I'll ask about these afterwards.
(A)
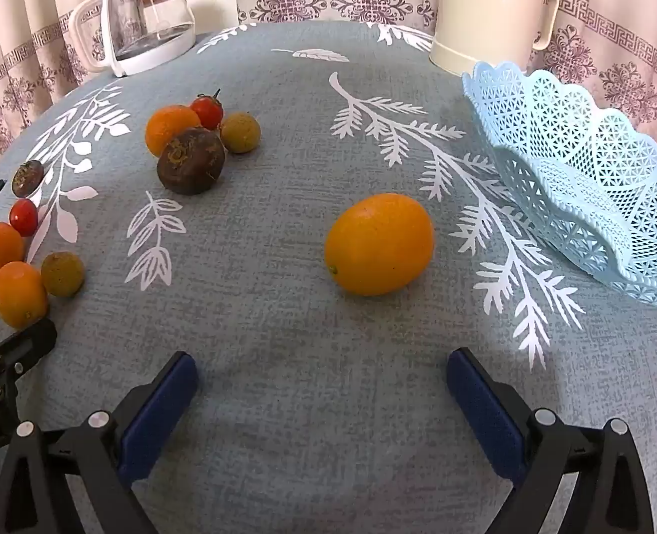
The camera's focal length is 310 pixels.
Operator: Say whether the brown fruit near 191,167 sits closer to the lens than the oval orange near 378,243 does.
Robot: No.
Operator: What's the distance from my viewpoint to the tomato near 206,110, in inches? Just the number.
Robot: 7.4
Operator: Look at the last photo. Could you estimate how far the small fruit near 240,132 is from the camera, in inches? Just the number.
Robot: 6.8
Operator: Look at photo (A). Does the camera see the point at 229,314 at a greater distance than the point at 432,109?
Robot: No.
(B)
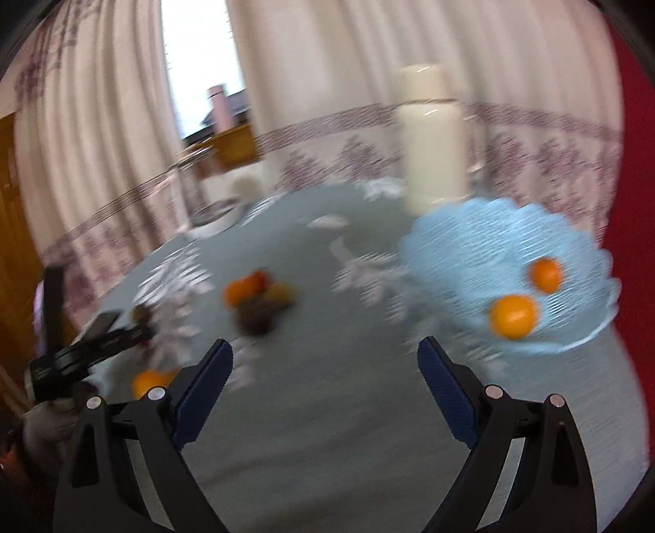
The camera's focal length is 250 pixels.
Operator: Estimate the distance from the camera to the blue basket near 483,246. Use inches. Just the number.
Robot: 10.0
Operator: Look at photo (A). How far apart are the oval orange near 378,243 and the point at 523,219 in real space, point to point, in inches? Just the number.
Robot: 4.3
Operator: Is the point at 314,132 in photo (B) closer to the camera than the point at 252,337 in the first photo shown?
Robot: No.
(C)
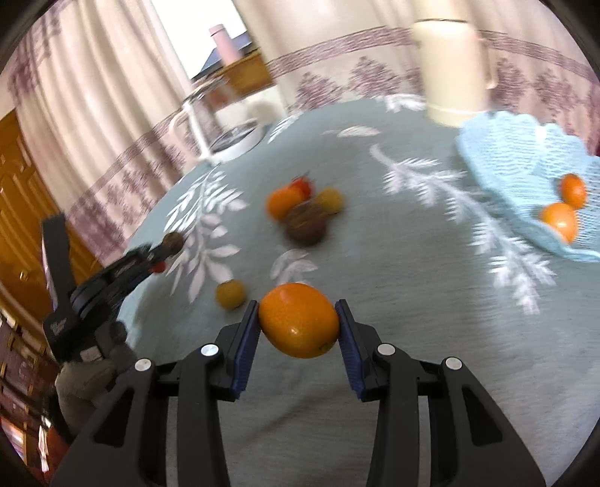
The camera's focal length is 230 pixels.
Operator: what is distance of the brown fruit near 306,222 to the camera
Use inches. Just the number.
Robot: 8.0
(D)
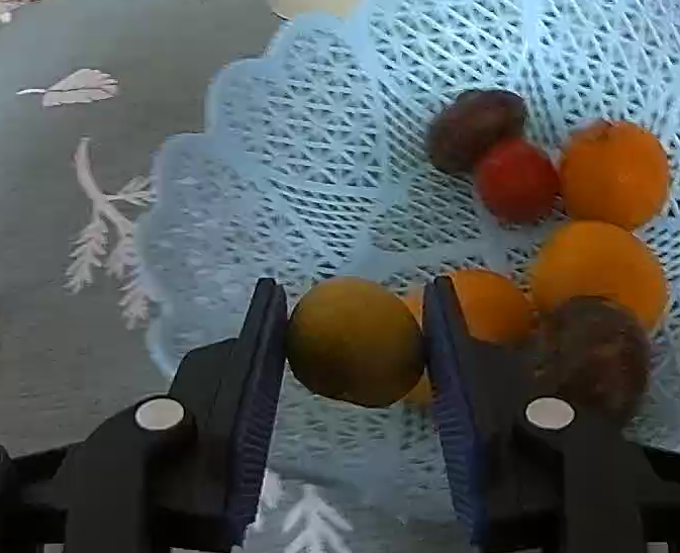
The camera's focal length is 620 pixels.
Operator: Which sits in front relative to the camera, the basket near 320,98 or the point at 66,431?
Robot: point at 66,431
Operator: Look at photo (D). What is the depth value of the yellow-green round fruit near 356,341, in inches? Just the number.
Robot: 4.4
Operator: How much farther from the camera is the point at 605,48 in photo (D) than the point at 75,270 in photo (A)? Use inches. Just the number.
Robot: 3.9
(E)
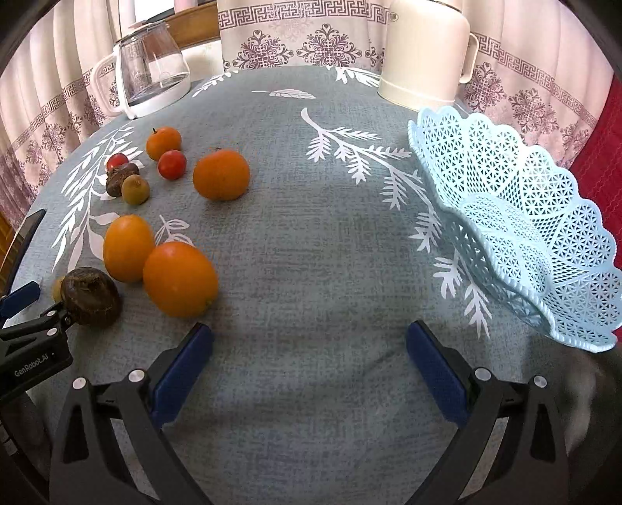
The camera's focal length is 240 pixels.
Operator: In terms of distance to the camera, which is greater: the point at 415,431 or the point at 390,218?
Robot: point at 390,218
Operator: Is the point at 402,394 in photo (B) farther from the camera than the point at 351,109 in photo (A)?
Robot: No.
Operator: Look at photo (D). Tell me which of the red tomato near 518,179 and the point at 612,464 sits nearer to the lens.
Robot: point at 612,464
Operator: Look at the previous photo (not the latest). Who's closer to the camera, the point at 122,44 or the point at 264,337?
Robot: point at 264,337
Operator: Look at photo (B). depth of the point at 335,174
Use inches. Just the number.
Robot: 24.8
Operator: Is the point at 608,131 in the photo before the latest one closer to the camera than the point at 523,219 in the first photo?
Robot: No.
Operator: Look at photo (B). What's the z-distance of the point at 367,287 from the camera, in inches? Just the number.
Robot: 10.4
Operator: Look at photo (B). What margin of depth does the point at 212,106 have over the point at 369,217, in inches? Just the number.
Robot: 7.1
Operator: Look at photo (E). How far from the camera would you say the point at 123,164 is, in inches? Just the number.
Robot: 6.9
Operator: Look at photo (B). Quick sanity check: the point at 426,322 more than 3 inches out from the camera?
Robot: Yes.
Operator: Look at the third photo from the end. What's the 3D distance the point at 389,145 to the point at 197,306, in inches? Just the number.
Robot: 12.2
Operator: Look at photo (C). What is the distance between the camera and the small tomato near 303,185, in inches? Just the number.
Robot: 9.9
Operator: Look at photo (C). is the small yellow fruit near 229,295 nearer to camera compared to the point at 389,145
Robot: Yes.
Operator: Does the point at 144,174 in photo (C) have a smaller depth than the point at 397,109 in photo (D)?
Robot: No.
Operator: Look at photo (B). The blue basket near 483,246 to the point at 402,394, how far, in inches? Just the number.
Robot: 7.8
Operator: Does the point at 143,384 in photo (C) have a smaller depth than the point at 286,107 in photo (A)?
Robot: Yes.
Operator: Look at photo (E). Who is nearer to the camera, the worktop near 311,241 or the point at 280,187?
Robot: worktop near 311,241
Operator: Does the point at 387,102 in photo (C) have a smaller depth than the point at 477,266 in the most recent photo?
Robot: No.
